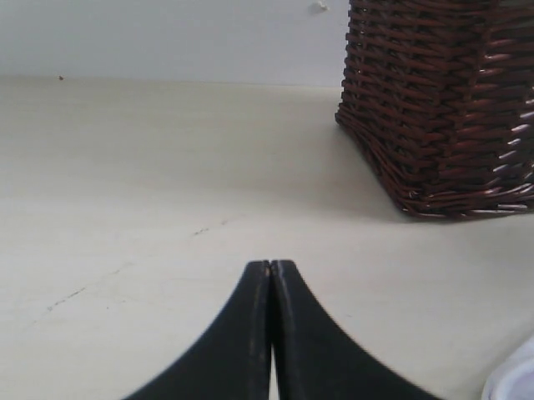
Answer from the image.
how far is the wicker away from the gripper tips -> 29.5 centimeters.
